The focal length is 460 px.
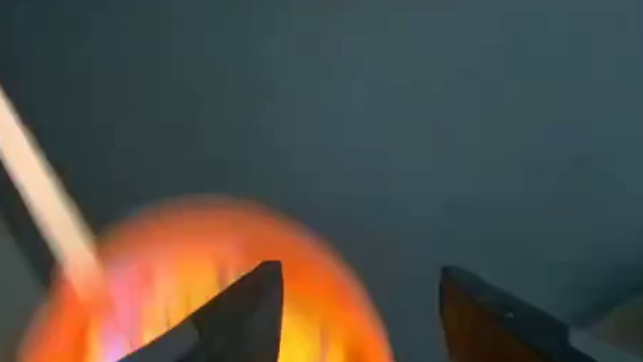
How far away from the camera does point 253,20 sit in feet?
0.978

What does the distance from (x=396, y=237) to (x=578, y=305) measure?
0.441 feet

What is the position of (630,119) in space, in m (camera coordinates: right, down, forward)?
(0.212, -0.042, 0.314)

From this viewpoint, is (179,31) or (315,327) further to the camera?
(179,31)

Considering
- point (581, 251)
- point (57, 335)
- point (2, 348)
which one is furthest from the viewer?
point (581, 251)

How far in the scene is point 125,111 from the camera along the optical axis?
29.1cm

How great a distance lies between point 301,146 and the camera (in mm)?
297

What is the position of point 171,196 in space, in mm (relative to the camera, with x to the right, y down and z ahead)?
(-95, 10, 291)

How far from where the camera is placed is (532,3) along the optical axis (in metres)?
0.312

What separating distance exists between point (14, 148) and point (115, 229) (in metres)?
0.079

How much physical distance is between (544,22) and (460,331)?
0.944 feet

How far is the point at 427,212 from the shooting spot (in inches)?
11.87

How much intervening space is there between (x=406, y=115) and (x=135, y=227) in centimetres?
18.8

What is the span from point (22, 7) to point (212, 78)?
0.406 ft

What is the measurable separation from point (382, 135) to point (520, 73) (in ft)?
0.338

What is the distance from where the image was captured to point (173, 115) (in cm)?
29.3

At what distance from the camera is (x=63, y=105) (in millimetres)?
288

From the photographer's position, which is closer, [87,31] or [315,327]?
[315,327]

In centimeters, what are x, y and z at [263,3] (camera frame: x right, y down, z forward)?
(-3.7, -11.3, 29.9)

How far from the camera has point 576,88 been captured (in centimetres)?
31.2

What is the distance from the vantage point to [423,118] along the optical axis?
304 millimetres

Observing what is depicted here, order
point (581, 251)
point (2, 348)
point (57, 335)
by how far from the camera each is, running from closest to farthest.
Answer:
point (57, 335)
point (2, 348)
point (581, 251)
